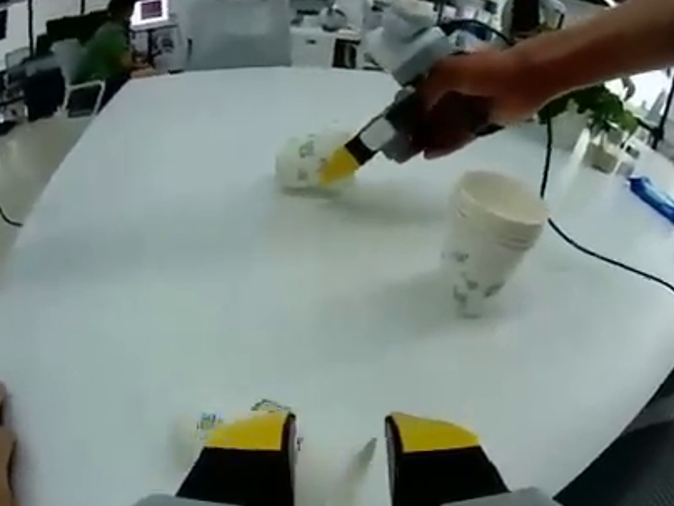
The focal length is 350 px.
[INFO] estimated depth of the white table at x=179, y=286: 284 mm
[INFO] estimated depth of the spot at x=144, y=179: 419 mm
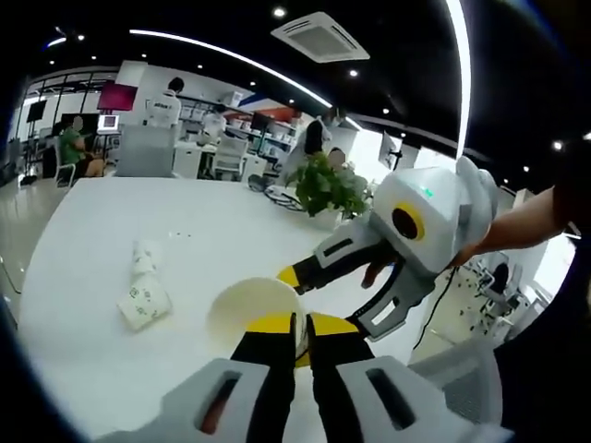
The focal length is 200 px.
[INFO] estimated depth of the spot at x=381, y=69: 2430 mm
[INFO] estimated depth of the paper cup at x=249, y=309: 139 mm
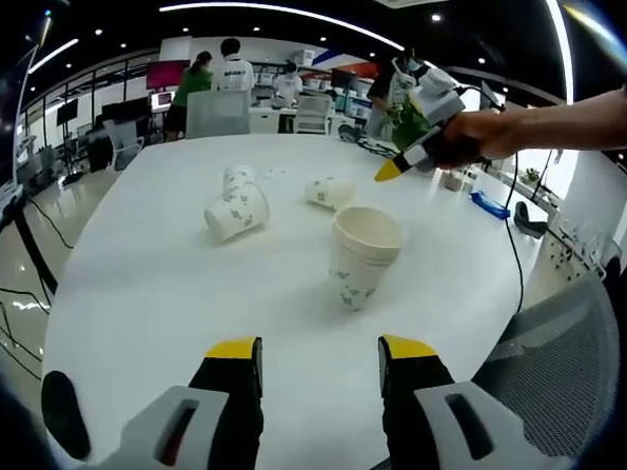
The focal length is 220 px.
[INFO] estimated depth of the spot at x=328, y=105: 2738 mm
[INFO] estimated depth of the white table at x=147, y=288: 231 mm
